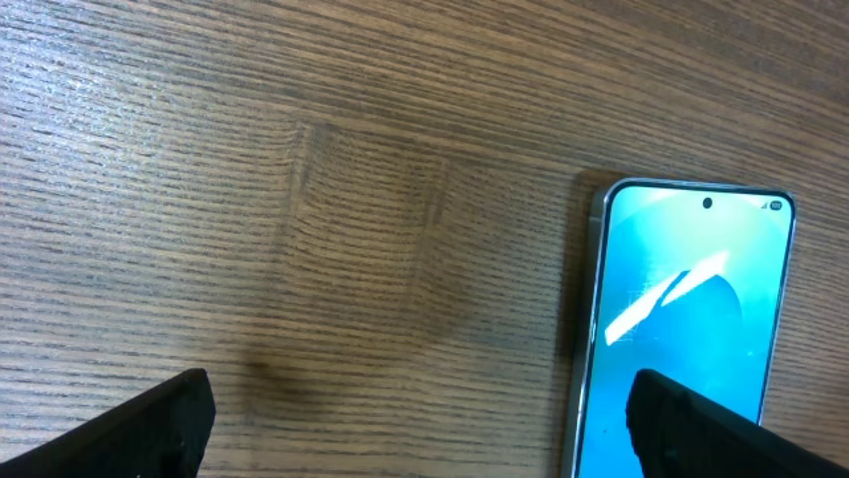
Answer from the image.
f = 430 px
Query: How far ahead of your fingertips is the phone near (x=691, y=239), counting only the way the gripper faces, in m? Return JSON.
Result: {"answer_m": 0.048}
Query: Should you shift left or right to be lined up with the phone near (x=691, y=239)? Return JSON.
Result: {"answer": "right"}
